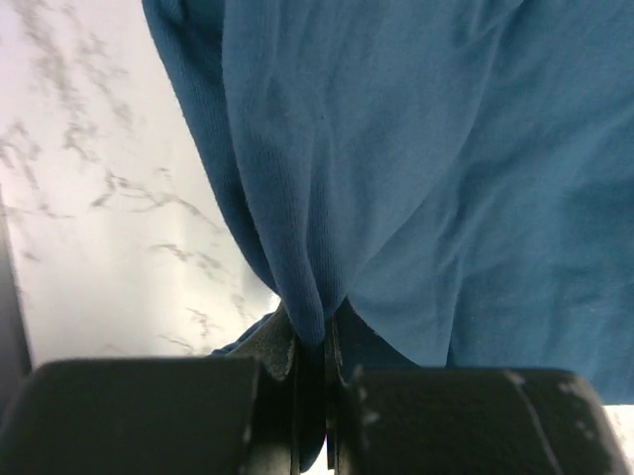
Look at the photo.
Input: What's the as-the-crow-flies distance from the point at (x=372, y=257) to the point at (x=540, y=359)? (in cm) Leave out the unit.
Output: 13.0
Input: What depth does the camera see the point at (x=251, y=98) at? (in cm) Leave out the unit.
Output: 11.8
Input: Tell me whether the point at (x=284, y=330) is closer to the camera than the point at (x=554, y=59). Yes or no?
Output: Yes
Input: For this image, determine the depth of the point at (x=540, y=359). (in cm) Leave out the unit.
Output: 22.7
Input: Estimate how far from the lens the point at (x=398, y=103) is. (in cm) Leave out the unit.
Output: 15.5
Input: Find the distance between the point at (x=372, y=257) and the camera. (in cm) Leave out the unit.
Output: 18.2
